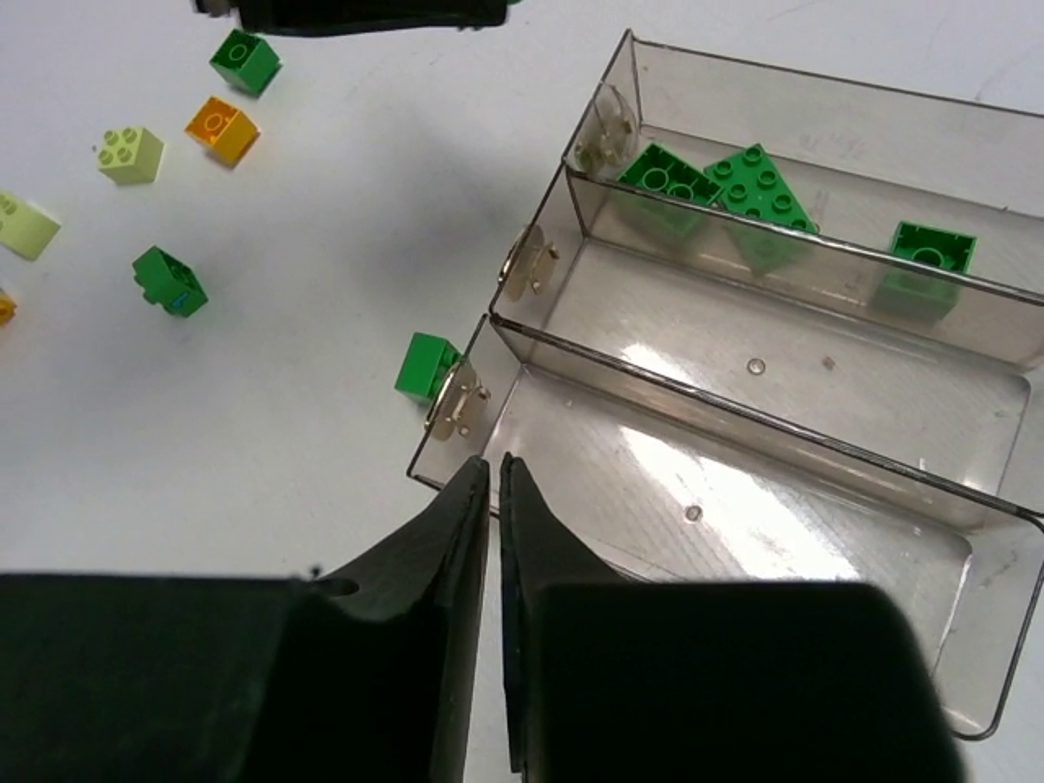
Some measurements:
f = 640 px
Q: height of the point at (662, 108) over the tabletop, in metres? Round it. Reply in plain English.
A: It's 0.02 m up.
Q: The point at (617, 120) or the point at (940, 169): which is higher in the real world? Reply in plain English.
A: It's the point at (617, 120).
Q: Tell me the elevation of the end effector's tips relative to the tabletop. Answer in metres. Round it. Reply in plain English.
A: The drop is 0.17 m.
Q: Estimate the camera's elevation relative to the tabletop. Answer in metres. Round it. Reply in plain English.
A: The camera is at 0.31 m.
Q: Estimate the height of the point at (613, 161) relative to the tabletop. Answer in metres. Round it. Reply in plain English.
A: Its height is 0.03 m.
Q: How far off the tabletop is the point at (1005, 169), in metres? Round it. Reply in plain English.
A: It's 0.03 m up.
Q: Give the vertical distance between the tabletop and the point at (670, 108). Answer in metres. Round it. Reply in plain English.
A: It's 0.02 m up.
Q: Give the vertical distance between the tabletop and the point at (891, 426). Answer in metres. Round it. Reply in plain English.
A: Its height is 0.00 m.
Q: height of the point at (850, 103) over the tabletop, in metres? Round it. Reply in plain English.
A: Its height is 0.05 m.
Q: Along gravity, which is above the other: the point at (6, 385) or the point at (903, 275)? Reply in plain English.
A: The point at (903, 275) is higher.
